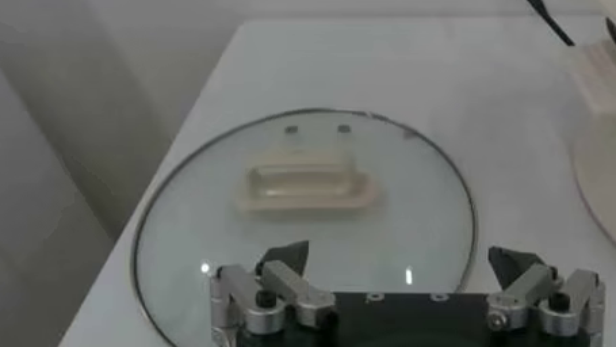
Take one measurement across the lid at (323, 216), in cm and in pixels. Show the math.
Actual span ≈ 27.8 cm
Edges: (135, 283), (457, 170)
Apparent span = √((457 - 135)² + (283 - 170)²) = 341 px
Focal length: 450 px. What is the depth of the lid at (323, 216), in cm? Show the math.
Distance = focal length · actual span / apparent span = 450 · 27.8 / 341 = 36.7 cm
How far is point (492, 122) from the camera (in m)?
0.466
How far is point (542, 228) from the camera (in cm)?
36.6
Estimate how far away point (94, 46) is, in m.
0.683
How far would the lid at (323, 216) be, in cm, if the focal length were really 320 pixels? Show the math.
Distance = focal length · actual span / apparent span = 320 · 27.8 / 341 = 26.1 cm
